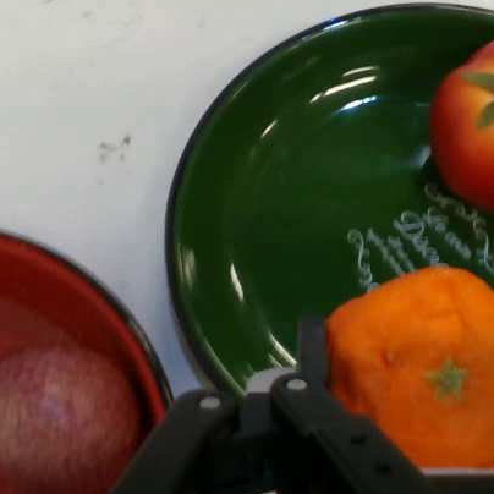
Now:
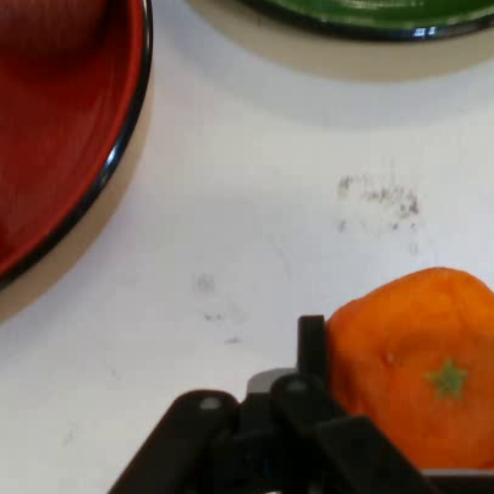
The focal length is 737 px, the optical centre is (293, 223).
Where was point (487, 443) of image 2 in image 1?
moved
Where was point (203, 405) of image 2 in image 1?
on the gripper
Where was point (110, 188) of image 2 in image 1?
out of view
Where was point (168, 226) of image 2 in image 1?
out of view
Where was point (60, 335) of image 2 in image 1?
out of view
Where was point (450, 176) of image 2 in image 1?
out of view
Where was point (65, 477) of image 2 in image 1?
out of view
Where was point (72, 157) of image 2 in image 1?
out of view
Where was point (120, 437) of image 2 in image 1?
out of view
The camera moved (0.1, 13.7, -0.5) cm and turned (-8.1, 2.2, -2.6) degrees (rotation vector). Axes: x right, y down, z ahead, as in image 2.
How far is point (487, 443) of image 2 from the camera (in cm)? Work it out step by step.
Same point in image 1: it moved, so can't triangulate
Depth by eye ≈ 15.3 cm
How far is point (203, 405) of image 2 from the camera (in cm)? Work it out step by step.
Same point in image 1: it moves with the camera, so can't triangulate
Depth by eye ≈ 13.1 cm
